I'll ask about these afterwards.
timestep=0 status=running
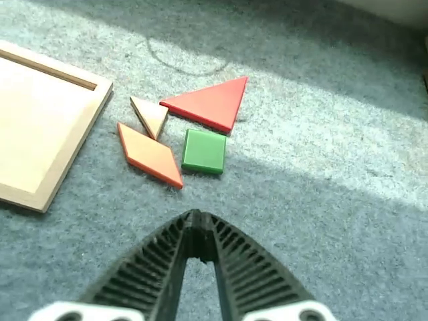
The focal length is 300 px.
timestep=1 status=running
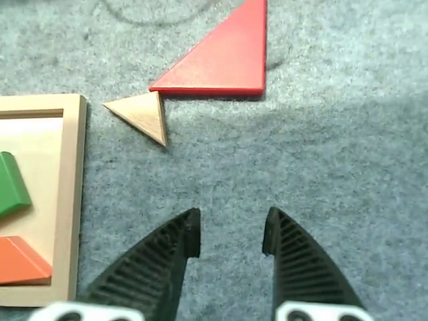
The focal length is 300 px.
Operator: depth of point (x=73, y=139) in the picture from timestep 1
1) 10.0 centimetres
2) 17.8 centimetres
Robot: 2)
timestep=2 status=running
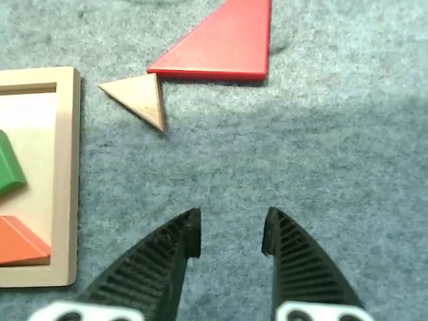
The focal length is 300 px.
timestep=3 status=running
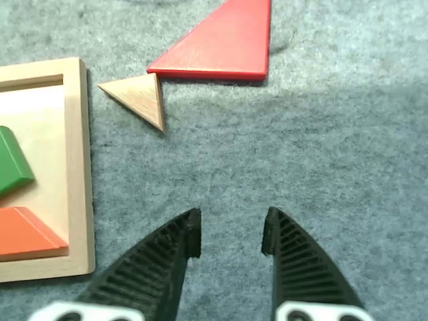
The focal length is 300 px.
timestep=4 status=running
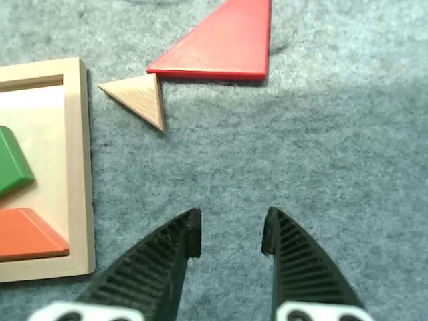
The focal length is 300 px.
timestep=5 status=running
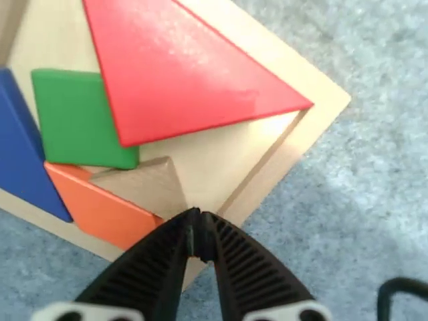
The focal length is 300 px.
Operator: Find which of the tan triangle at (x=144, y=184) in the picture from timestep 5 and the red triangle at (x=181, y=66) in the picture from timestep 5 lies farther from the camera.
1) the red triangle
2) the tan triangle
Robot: 2)
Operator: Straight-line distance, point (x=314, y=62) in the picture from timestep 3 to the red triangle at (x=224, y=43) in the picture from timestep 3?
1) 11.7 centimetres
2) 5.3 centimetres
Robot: 2)
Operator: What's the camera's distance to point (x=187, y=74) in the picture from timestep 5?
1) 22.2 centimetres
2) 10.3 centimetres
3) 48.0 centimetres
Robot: 2)
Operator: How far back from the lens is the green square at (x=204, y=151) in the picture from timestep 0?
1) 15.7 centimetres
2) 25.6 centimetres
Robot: 2)
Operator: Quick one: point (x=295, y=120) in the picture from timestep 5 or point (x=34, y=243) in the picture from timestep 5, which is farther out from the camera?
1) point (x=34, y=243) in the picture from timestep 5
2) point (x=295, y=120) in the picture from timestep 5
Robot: 1)
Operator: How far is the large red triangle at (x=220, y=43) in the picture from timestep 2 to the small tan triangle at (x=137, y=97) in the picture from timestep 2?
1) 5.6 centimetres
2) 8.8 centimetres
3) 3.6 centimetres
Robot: 1)
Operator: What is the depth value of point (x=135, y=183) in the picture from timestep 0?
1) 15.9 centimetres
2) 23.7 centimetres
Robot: 2)
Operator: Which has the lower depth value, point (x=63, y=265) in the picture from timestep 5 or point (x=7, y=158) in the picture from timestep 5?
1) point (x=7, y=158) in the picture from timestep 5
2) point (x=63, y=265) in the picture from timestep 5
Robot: 1)
